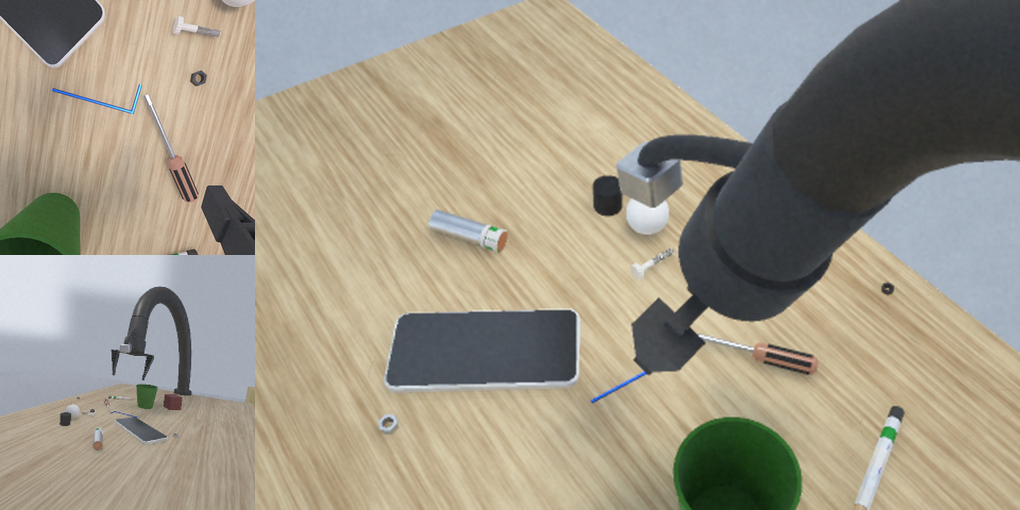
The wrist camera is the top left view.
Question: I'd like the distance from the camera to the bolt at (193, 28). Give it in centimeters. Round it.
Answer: 18 cm

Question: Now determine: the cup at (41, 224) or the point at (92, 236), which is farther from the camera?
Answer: The point at (92, 236)

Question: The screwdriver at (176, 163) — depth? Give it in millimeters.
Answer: 191 mm

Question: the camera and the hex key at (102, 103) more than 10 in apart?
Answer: No

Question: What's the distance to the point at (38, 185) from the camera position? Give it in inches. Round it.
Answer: 8 in

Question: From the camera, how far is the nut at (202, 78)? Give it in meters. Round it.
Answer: 0.19 m

